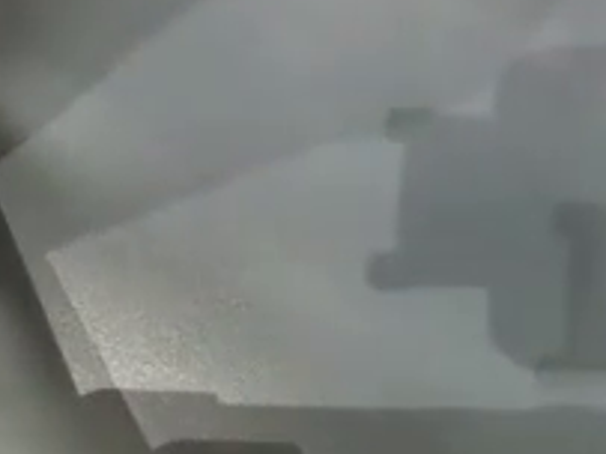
In this image, the depth of the spot at pixel (386,410) is roughly 134 mm.
The distance from the camera to the spot at pixel (204,195) is 139 mm.
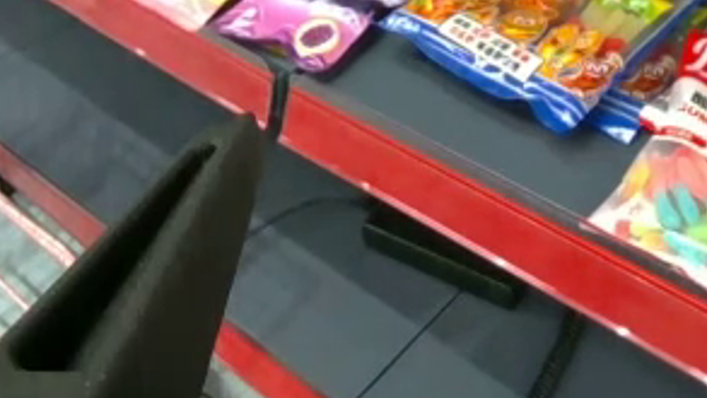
In this image, the depth of the spot at pixel (37,22) is roughly 1384 mm.
The distance from the camera to the spot at pixel (32,268) is 1165 mm.
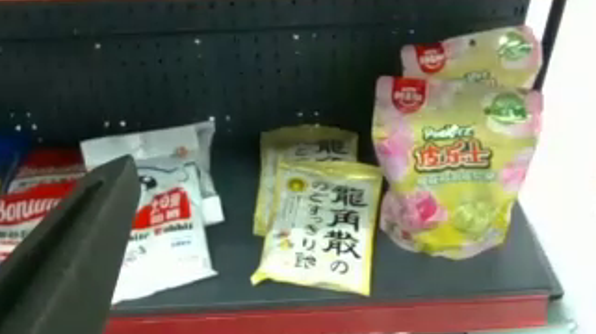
In this image, the depth of the spot at pixel (182,112) is roughly 855 mm.
The distance from the camera to the spot at pixel (238,69) is 813 mm.
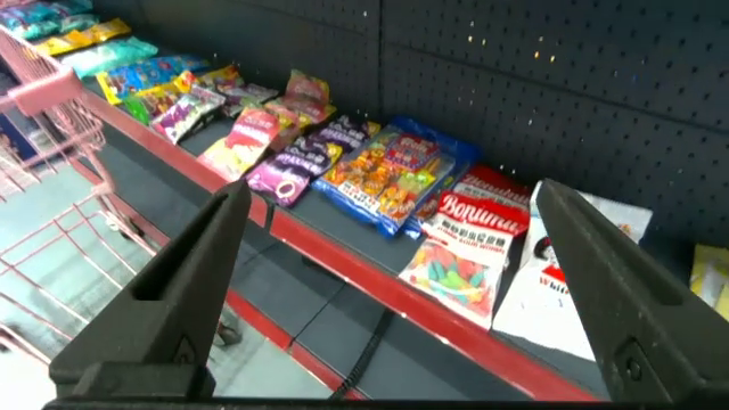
In this image, the depth of the spot at pixel (694,129) is roughly 466 mm.
The distance from the camera to the spot at pixel (99,194) is 986 mm.
